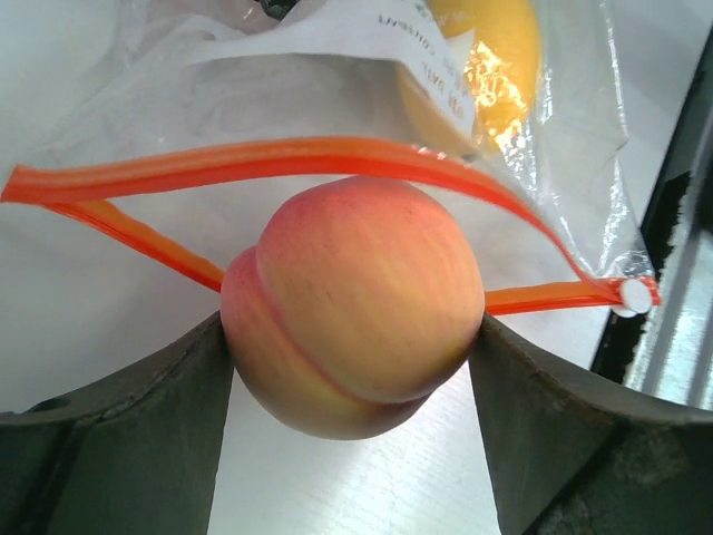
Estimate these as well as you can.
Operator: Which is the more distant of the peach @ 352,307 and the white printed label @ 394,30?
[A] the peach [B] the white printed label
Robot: [B] the white printed label
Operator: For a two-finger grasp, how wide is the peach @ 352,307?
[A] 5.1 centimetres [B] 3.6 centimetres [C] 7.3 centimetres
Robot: [C] 7.3 centimetres
